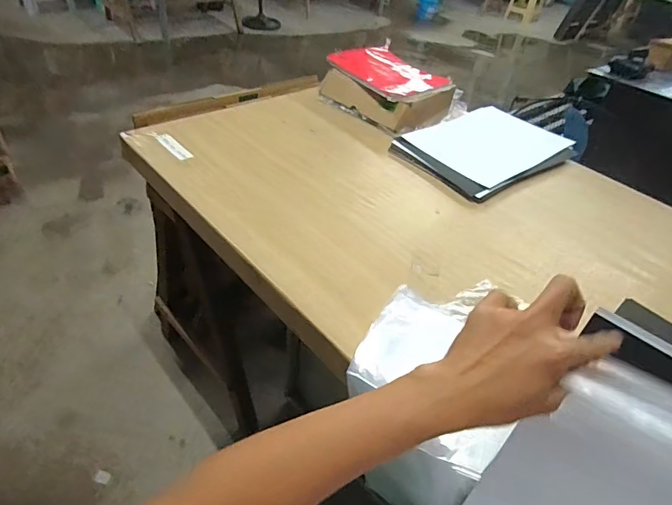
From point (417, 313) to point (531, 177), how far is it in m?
0.619

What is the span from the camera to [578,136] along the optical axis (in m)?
1.318

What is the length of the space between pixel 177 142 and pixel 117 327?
1098 millimetres

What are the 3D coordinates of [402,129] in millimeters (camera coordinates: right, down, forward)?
(171, -316, 1139)

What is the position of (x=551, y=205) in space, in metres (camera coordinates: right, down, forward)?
(0.462, -0.100, 0.944)

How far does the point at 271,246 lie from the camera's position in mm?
772

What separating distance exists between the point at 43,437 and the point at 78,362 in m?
0.275

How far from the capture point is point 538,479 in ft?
1.378

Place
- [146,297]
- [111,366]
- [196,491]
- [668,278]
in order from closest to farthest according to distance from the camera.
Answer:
[196,491] → [668,278] → [111,366] → [146,297]

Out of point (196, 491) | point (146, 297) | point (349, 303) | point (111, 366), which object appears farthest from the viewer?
point (146, 297)

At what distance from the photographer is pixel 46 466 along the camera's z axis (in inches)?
58.05

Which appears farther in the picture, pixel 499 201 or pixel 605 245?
pixel 499 201

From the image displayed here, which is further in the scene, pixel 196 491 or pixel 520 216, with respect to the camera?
pixel 520 216

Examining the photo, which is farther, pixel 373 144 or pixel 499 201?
pixel 373 144

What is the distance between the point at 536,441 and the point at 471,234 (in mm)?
484

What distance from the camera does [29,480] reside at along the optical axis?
1.448 metres

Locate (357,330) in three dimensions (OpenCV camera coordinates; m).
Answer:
(0.031, 0.113, 0.637)

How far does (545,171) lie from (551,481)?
836 mm

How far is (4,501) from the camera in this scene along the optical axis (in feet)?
4.607

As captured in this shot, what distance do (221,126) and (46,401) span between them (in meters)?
1.289

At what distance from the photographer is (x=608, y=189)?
1055mm

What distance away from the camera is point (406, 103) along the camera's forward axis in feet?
3.716

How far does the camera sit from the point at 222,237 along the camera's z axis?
0.761 metres
